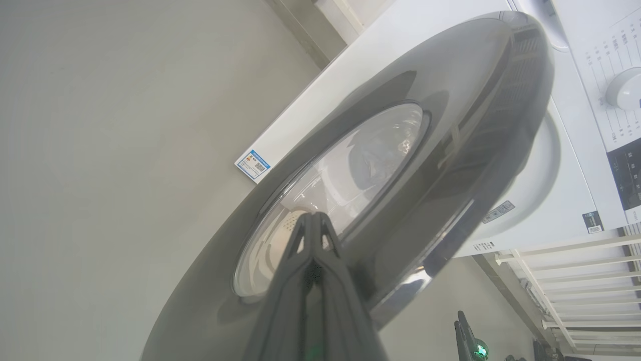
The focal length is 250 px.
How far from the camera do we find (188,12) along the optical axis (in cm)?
80.9

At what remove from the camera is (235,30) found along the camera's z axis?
0.925 m

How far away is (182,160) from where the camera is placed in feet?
2.145

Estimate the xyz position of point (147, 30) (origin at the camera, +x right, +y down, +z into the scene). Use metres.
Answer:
(-0.515, -0.438, 0.701)

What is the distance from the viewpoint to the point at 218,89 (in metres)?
0.797

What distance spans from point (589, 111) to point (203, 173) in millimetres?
820

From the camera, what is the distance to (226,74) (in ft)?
2.730

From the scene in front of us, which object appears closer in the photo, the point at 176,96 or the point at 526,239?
the point at 526,239

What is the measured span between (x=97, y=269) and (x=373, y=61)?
2.173 feet

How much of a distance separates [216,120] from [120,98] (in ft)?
0.793

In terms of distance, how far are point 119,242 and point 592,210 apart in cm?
95.0

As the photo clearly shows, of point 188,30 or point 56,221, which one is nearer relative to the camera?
point 56,221

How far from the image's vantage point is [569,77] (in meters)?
0.346

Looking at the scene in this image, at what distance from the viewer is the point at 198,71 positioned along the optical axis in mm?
773

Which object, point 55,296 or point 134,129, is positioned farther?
point 134,129

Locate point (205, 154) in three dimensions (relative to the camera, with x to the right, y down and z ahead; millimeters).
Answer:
(-332, -65, 701)

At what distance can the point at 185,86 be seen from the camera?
73.0 centimetres

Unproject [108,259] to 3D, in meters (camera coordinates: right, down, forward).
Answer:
(-0.441, 0.172, 0.491)

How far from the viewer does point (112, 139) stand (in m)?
0.566

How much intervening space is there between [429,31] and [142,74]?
0.724m

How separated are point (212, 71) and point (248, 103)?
150mm
